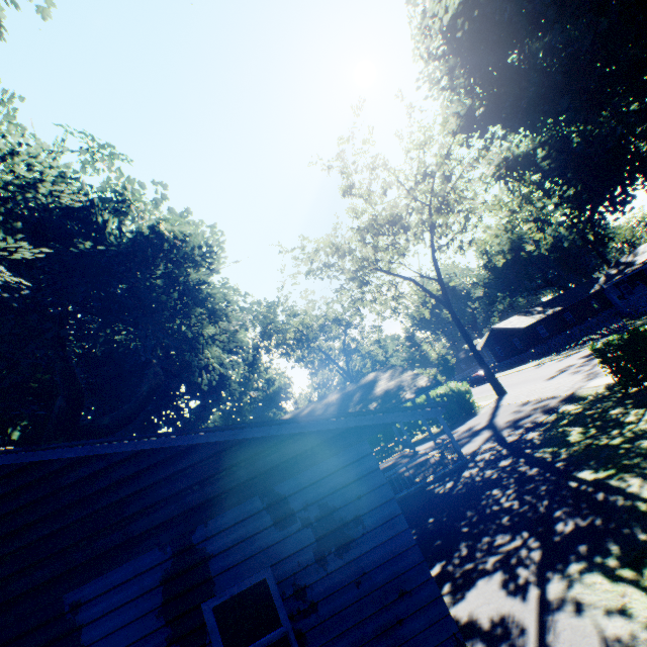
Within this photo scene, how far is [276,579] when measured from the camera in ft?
15.3

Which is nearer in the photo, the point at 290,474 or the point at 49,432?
the point at 290,474

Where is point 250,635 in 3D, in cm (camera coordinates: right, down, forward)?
(-199, 847, 878)

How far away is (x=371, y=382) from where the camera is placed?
1911cm

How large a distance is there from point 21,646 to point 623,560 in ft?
30.0

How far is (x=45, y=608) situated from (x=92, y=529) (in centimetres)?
103

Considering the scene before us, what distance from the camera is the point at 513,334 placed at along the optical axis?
49188 mm

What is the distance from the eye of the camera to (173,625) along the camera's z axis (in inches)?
175

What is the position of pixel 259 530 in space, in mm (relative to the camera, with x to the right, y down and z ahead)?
(-962, 3098, 4848)

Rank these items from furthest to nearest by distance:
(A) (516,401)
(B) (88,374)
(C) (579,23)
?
(A) (516,401)
(B) (88,374)
(C) (579,23)

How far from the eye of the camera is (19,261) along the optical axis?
13102 millimetres

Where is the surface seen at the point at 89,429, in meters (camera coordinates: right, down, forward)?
(-13.69, 6.18, 18.92)

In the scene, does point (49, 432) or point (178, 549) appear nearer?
point (178, 549)

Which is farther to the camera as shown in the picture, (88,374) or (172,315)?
(88,374)

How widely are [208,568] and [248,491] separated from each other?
43.7 inches

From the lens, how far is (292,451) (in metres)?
5.22

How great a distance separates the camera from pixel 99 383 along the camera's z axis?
2041 centimetres

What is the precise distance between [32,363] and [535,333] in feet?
181

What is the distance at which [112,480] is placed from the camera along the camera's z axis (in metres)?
5.02

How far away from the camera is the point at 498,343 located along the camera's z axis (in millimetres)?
53188

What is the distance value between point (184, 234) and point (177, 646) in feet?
58.7

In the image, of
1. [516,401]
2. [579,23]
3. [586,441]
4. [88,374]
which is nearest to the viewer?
[586,441]

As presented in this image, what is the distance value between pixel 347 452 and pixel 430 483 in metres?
11.2
